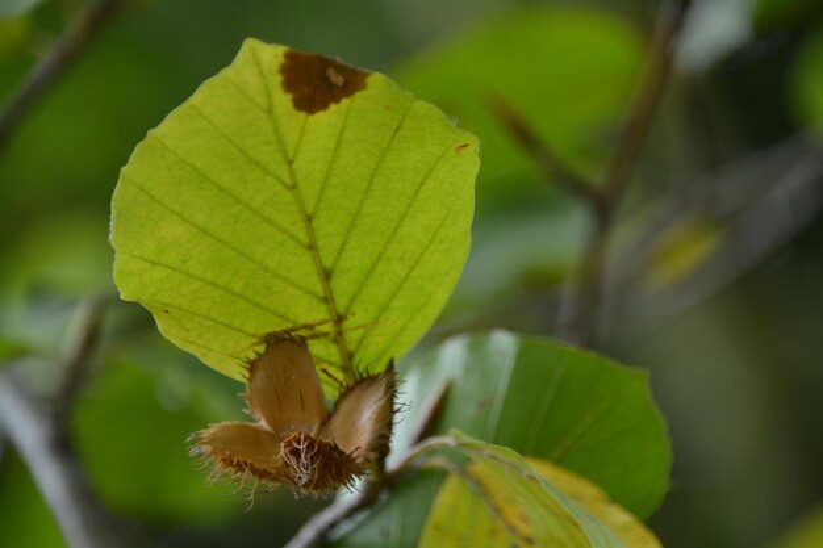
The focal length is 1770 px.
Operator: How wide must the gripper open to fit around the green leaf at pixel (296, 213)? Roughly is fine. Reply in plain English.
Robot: The green leaf at pixel (296, 213) is roughly 2 in across.
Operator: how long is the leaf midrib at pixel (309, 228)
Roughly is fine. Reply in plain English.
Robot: Tip to tip, the leaf midrib at pixel (309, 228) measures about 2 in.
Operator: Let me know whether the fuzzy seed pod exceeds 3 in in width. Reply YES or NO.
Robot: NO.
